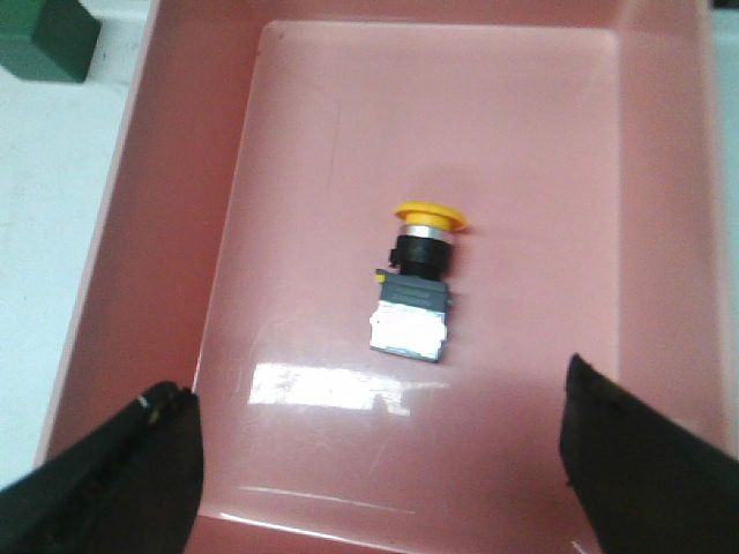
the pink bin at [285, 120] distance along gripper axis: 25.6 cm
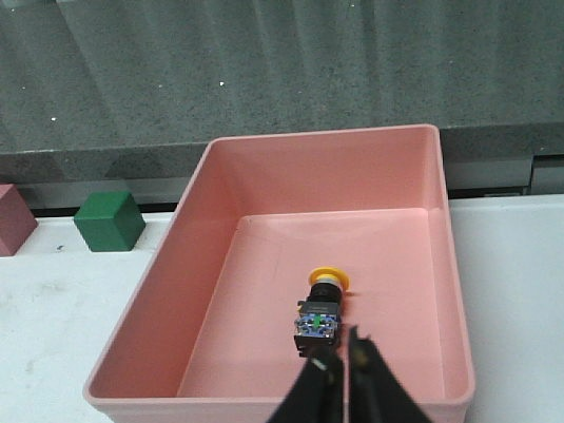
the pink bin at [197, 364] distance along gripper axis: 28.9 cm
